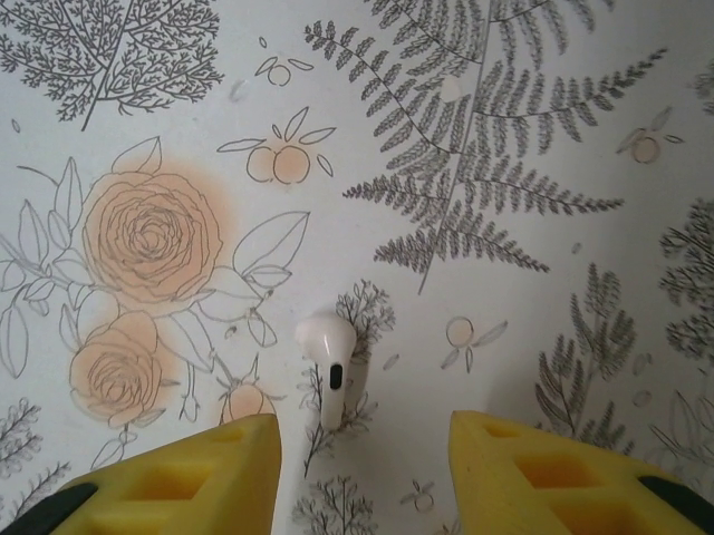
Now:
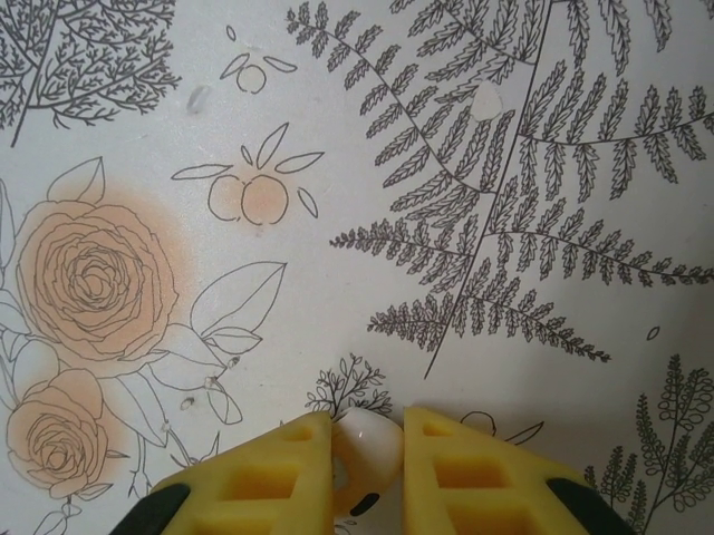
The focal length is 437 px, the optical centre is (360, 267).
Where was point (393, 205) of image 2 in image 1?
[388, 165]
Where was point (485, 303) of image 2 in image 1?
[459, 234]
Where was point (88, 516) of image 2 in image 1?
[143, 441]
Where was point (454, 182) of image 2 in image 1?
[431, 146]
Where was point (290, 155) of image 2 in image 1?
[310, 130]
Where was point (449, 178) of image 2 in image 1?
[427, 144]
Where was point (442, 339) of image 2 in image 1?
[429, 263]
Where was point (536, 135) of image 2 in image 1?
[485, 111]
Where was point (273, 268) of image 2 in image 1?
[300, 216]
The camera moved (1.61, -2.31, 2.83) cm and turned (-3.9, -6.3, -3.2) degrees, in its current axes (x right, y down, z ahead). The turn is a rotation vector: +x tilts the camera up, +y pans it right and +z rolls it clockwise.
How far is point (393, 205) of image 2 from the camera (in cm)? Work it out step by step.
Same point in image 1: (388, 165)
Lens distortion: small
Without the rotation = (388, 165) rotated by (3.9, 6.3, 3.2) degrees = (444, 135)
Parallax in y = 135 - 205 = -70 px
Pixels from centre = 135 - 267 = -132 px
Depth = (focal length * move down - pixels from centre * move ahead) / parallax = (437 * (-2.31) - (-132) * 2.83) / (-70) = (-1009.47 - (-373.56)) / (-70) = -635.91 / (-70) = 9.1 cm
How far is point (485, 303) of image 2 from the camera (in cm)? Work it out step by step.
Same point in image 1: (459, 234)
Lens distortion: small
Without the rotation = (459, 234) rotated by (3.9, 6.3, 3.2) degrees = (515, 210)
Parallax in y = 210 - 303 = -93 px
Pixels from centre = 210 - 267 = -57 px
Depth = (focal length * move down - pixels from centre * move ahead) / parallax = (437 * (-2.31) - (-57) * 2.83) / (-93) = (-1009.47 - (-161.31)) / (-93) = -848.16 / (-93) = 9.1 cm
